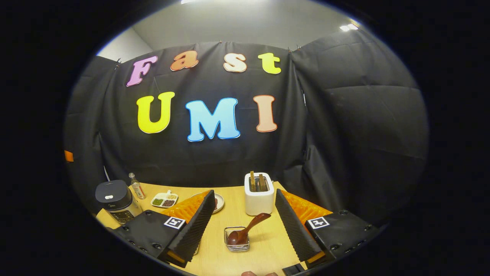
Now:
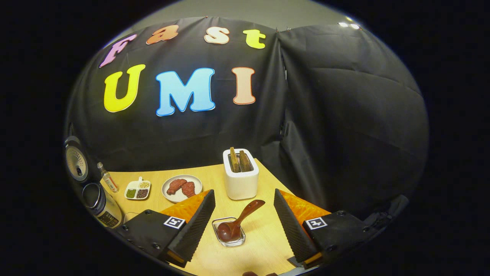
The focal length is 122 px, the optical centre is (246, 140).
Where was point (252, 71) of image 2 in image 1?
[272, 98]
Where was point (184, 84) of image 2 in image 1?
[211, 113]
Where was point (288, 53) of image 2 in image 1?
[303, 75]
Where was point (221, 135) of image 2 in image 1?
[246, 160]
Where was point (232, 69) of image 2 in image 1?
[254, 98]
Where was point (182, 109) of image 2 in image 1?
[210, 136]
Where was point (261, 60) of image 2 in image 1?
[279, 86]
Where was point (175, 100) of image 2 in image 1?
[204, 128]
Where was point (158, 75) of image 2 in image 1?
[187, 104]
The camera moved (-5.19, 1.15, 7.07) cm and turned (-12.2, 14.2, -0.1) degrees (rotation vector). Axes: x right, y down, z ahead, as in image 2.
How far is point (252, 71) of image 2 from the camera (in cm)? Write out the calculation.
Same point in image 1: (272, 98)
Lens distortion: too large to triangulate
Depth by eye ≈ 75.1 cm
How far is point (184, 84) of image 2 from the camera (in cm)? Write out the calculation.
Same point in image 1: (211, 113)
Lens distortion: too large to triangulate
Depth by eye ≈ 55.6 cm
